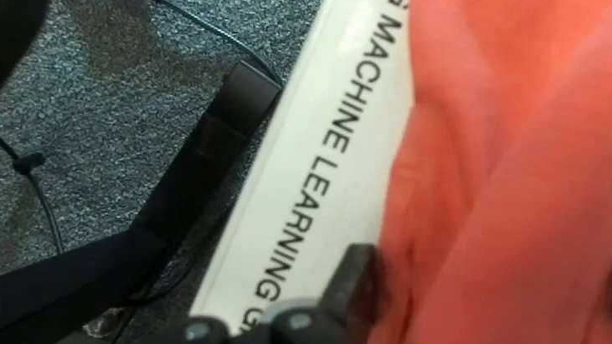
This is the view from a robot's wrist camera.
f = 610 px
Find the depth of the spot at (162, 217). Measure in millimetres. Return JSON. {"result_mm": 956}
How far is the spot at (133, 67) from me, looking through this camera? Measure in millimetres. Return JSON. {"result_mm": 1049}
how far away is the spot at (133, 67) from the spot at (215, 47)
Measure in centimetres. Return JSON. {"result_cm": 13.6}
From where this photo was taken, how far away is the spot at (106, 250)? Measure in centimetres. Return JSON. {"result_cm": 78.8}
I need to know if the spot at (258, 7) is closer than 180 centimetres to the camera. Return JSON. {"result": true}
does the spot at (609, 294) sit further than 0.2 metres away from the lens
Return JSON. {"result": false}
